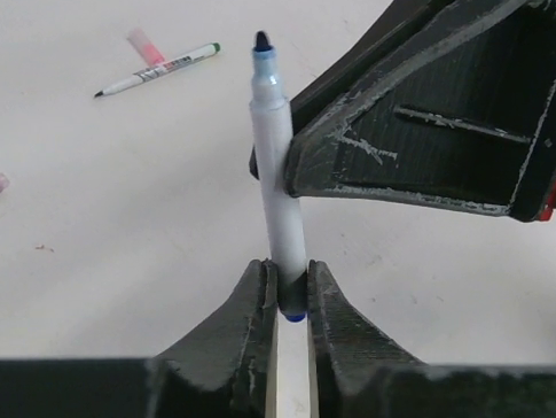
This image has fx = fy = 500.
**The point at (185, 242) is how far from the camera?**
39 cm

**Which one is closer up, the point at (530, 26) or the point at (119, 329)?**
the point at (530, 26)

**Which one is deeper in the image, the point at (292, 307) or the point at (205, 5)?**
the point at (205, 5)

